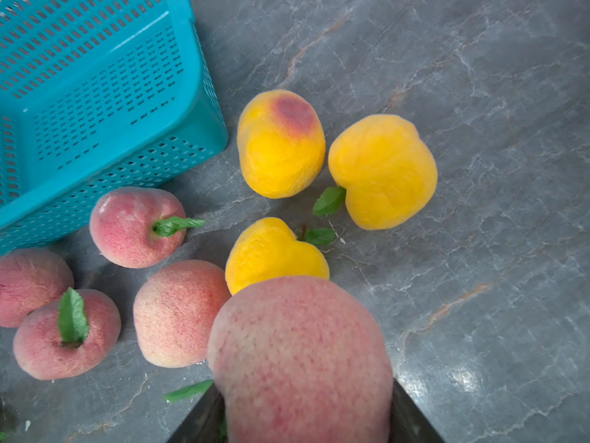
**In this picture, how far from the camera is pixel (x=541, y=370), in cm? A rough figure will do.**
17 centimeters from the camera.

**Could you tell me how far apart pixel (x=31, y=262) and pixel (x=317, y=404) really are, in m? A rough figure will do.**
The distance is about 0.34 meters.

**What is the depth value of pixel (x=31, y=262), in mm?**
Somewhere near 265 millimeters.

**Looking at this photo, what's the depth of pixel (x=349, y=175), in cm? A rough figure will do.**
Somewhere near 17 centimeters.

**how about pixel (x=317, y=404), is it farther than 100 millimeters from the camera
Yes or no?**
No.

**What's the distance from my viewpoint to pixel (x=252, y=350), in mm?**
I'd estimate 76 millimeters.

